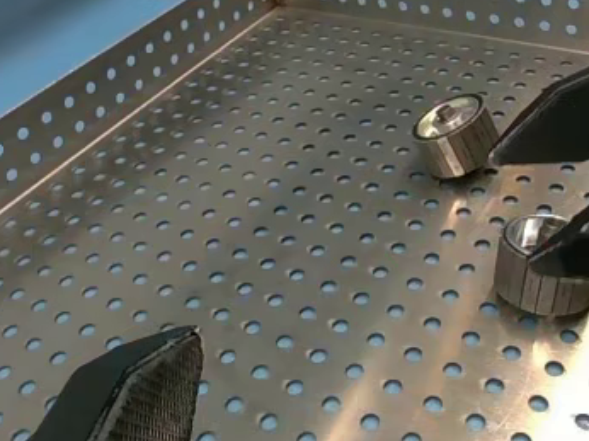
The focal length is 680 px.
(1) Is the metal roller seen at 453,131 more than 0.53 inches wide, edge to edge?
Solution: yes
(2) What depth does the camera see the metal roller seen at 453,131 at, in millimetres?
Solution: 282 millimetres
